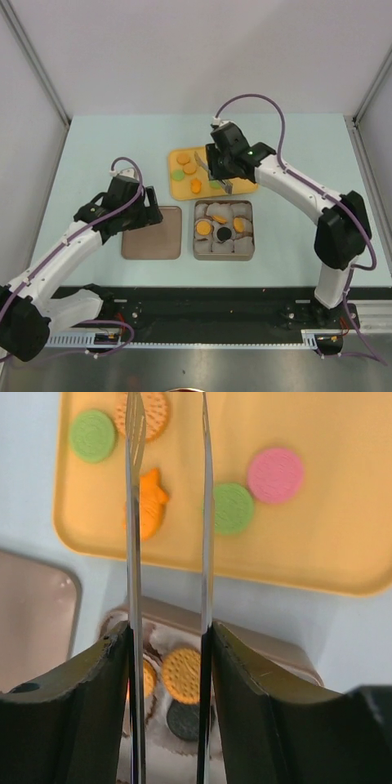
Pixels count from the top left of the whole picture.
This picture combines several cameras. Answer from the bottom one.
(1) Work out how far left or right the yellow tray at (348, 523) is from the claw. I need it in metres. Round it.
Solution: Right 0.15 m.
(2) From the tips of the fingers, how far is it to the orange flower cookie at (150, 502) (metres)? Round it.
Solution: Roughly 0.16 m.
(3) Estimate how much forward motion is left before the fingertips come level with the yellow tray at (348, 523). I need it in metres. Round it.
Solution: Roughly 0.13 m.
